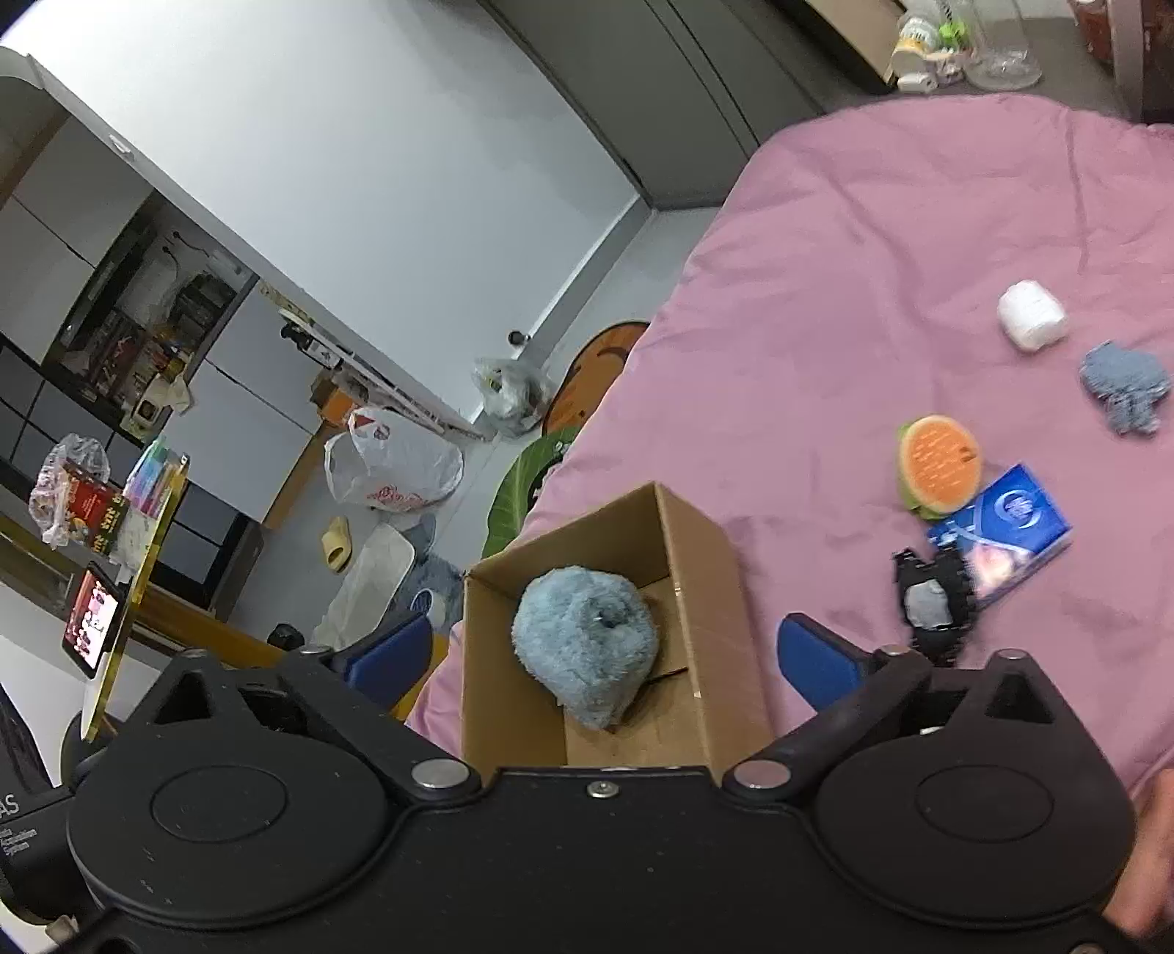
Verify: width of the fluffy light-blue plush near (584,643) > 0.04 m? yes
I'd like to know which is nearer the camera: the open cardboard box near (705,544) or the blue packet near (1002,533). the blue packet
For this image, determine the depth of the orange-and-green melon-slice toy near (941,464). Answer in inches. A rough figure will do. about 10 in
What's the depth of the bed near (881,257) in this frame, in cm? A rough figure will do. about 37 cm
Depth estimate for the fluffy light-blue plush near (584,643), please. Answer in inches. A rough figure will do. about 11 in
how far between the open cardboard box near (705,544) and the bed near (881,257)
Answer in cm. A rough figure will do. about 28 cm
